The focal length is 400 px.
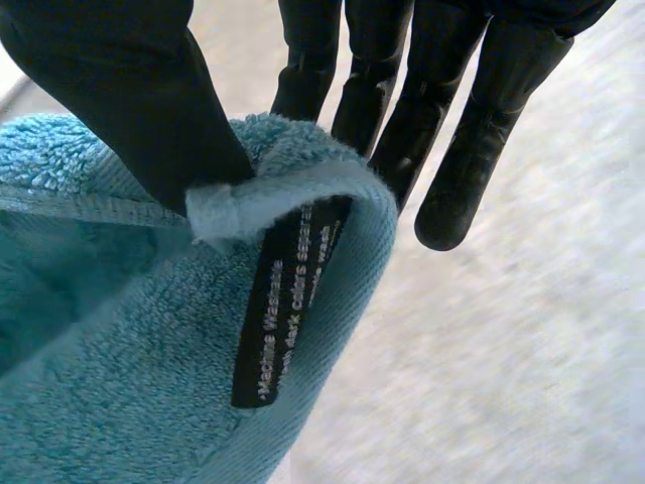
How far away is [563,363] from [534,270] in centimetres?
14.2

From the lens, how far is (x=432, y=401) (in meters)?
0.60

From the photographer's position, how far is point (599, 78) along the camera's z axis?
0.65 metres

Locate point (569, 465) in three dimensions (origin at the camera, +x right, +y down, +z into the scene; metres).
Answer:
(0.358, 0.324, 0.562)

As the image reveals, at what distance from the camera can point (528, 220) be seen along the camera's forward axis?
62.9cm

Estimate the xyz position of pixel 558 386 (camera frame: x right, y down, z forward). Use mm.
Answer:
(354, 219, 581)

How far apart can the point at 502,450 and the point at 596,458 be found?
0.413 feet

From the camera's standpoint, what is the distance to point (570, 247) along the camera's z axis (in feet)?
2.01

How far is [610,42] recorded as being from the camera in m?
0.66

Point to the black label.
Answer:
(287, 292)

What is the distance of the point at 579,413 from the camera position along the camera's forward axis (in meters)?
0.57

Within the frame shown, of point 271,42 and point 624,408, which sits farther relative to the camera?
point 271,42

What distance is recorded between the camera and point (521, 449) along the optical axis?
57.3 cm

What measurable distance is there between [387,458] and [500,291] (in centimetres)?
30.7

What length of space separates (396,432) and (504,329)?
227 mm

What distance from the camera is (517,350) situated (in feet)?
1.96

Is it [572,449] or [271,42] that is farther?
[271,42]
